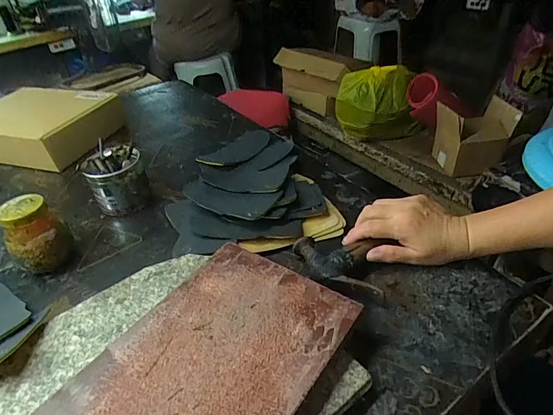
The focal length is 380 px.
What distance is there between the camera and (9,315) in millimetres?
434

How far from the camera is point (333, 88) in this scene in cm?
131.4

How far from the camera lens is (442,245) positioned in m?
0.429

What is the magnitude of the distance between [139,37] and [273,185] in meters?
1.786

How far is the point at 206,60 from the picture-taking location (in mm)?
1832

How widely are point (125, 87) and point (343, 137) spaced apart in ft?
3.662

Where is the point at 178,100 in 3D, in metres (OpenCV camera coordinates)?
(-0.245, -0.270, 0.966)

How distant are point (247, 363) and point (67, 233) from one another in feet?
1.090

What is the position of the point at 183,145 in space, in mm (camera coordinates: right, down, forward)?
(-186, -124, 765)

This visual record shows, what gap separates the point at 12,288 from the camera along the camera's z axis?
1.608 feet

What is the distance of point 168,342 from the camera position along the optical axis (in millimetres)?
360

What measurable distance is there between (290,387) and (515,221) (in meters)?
0.289

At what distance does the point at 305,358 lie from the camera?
13.20 inches

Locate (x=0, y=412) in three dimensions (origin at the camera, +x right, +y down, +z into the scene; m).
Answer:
(-0.247, 0.183, 0.343)

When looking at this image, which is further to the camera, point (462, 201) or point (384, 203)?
point (462, 201)

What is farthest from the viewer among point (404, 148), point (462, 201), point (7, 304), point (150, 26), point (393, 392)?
point (150, 26)

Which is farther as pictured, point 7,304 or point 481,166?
point 481,166

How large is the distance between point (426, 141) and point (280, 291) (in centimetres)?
86.2

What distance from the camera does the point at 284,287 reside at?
0.400 m

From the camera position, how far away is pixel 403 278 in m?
0.442

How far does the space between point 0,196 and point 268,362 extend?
609 millimetres

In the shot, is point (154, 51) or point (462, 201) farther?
point (154, 51)

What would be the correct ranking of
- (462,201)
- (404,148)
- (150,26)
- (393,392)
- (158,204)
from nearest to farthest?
(393,392), (158,204), (462,201), (404,148), (150,26)
